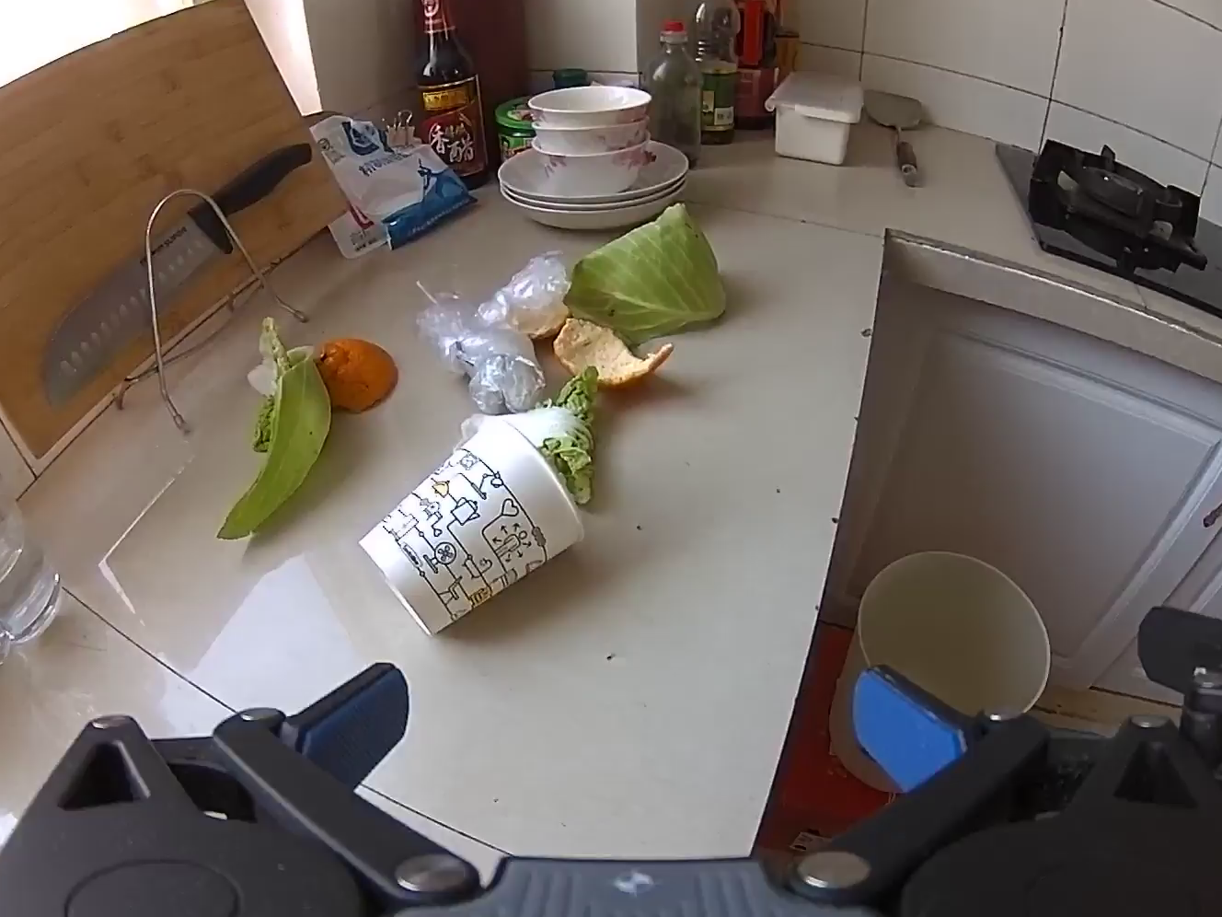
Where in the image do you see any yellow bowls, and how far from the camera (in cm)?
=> Not in this picture
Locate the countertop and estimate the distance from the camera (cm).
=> (641, 673), 29.4 centimetres
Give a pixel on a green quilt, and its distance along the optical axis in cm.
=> Not in this picture
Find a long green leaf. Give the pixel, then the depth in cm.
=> (287, 443), 34.6 centimetres
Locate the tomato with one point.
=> No tomato visible
